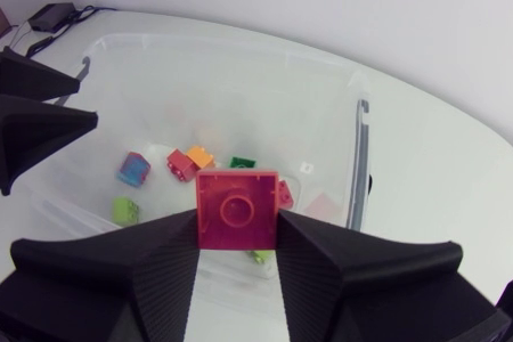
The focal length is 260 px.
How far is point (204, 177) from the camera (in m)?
0.097
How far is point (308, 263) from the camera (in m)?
0.059
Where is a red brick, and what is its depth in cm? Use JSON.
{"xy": [236, 211], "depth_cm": 9.7}
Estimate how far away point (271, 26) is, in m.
0.508
